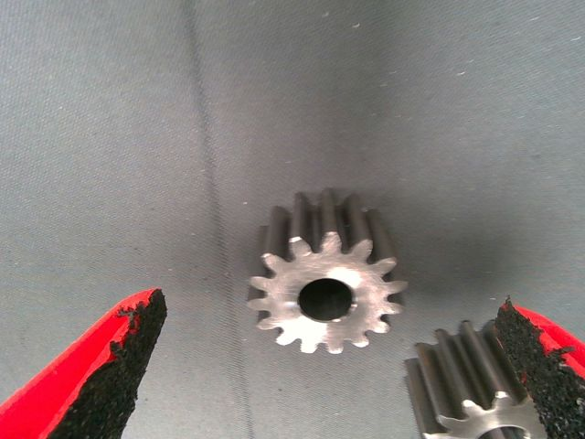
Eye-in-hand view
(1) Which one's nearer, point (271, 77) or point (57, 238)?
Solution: point (271, 77)
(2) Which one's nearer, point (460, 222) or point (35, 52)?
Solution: point (35, 52)
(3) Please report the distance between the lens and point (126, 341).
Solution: approximately 7.5 centimetres
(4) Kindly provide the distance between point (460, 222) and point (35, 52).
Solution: approximately 12.0 centimetres
